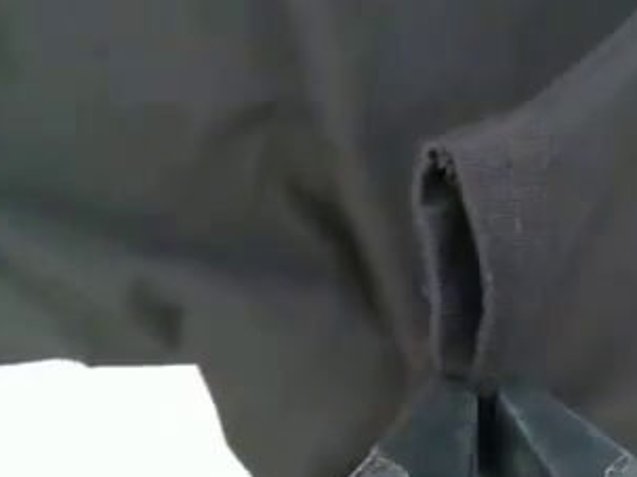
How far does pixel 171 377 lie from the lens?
0.844 ft

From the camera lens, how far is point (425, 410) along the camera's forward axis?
85 millimetres

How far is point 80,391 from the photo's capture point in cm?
26.5

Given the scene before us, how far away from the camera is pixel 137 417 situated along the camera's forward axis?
0.263 meters

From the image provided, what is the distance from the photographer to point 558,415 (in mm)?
81

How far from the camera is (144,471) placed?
266 mm

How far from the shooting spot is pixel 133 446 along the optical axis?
26.5 cm

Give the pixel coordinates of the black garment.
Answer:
[450,299]
